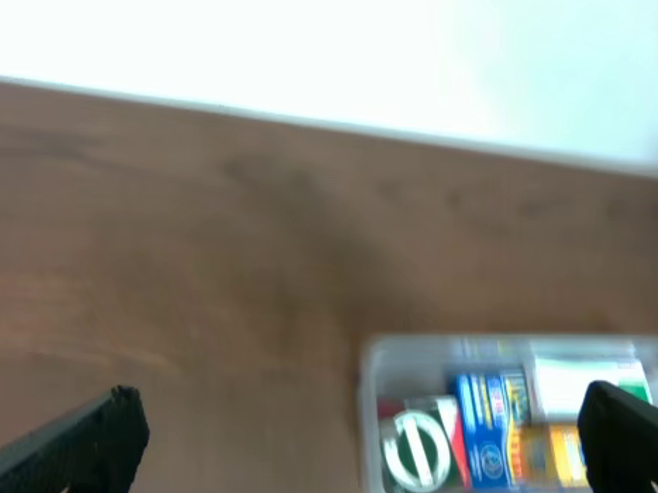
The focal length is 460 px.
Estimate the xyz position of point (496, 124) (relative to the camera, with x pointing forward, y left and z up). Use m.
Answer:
(0.611, -0.229, 0.166)

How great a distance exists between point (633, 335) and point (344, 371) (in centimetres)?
35.6

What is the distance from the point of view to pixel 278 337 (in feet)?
1.554

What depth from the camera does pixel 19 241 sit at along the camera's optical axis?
490mm

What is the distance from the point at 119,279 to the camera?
483 millimetres

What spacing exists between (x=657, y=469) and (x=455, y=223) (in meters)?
0.524

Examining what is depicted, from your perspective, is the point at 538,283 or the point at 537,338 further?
the point at 538,283

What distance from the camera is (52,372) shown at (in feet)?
1.409

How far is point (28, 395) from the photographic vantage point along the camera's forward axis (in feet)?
1.370

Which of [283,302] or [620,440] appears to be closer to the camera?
[620,440]

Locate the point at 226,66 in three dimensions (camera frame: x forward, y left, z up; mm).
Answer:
(562, 125, 219)

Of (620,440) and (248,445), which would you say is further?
(248,445)

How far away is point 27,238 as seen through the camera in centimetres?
49.2

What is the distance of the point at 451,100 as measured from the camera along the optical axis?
0.581 meters

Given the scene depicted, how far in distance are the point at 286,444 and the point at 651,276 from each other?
509mm

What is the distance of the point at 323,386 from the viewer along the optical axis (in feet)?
1.489

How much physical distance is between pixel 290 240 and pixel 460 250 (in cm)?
20.7

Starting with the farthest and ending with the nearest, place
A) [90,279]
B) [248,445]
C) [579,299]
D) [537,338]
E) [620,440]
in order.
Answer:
1. [579,299]
2. [537,338]
3. [90,279]
4. [248,445]
5. [620,440]

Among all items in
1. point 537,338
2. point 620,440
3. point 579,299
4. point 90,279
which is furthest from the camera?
point 579,299

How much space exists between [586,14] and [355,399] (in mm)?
472

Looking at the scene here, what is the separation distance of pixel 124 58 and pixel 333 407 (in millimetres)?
474

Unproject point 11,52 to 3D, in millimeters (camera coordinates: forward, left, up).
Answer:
(566, 383, 234)

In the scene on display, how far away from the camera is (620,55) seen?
20.06 inches
